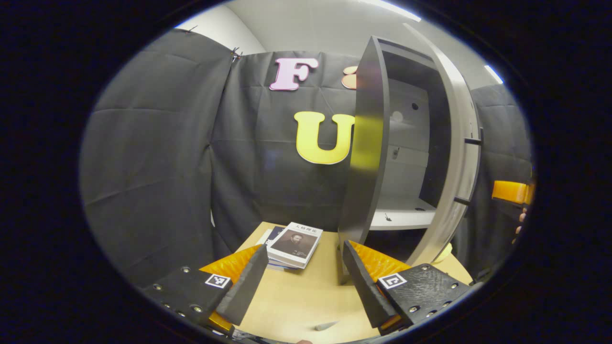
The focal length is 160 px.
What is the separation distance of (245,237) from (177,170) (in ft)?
2.104

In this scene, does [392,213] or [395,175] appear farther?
[395,175]

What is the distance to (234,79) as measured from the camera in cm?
75.1

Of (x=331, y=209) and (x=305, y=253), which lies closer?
(x=305, y=253)

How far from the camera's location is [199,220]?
71.0 cm

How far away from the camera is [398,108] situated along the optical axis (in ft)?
1.784

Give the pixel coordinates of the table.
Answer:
[306,296]

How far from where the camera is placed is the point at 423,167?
568mm

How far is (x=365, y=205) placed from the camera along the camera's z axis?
36.7 centimetres

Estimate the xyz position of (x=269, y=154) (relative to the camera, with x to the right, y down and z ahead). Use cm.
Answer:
(-19.7, -12.7, 82.1)

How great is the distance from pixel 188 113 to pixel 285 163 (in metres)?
0.652

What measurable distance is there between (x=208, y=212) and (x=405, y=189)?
3.608 feet

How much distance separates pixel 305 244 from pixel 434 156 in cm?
72.2

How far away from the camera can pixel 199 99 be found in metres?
0.615

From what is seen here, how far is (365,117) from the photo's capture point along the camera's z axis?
1.445ft

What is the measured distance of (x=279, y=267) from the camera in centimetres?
49.2

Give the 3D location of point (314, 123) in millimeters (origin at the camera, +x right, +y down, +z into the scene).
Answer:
(54, -324, 797)

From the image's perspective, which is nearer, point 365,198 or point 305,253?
point 365,198
